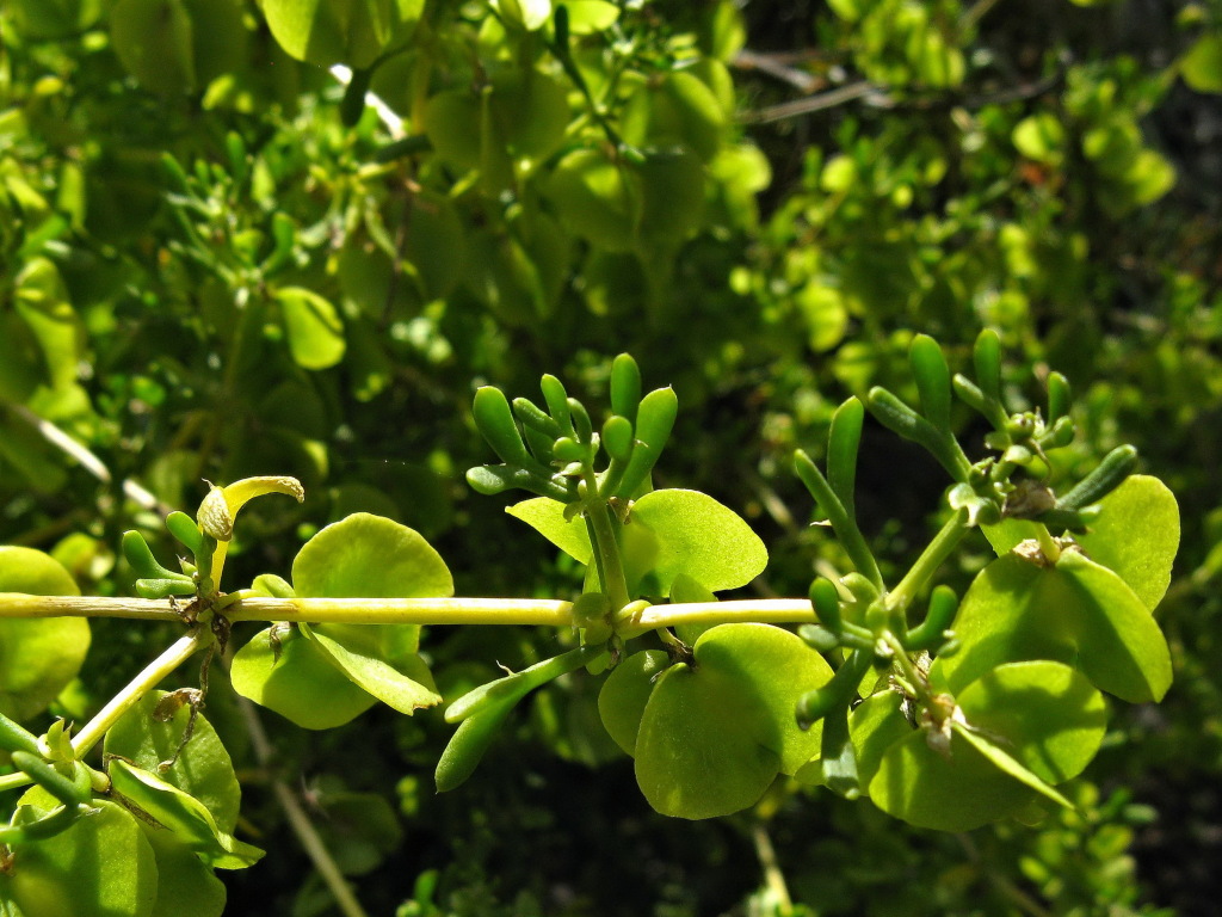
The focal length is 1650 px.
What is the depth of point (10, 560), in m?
0.199
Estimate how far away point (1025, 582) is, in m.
0.176
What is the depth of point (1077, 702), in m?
0.170
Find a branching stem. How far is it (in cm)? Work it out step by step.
Pixel: (139, 689)
Opposite edges: (72, 750), (205, 628)
Span in the image = sqrt((205 - 72)**2 + (750 - 628)**2) = 180 px
Actual span ~ 1.9 cm
Distance from the camera = focal length * actual span / span in the image = 1650 * 1.9 / 180 = 17.4 cm
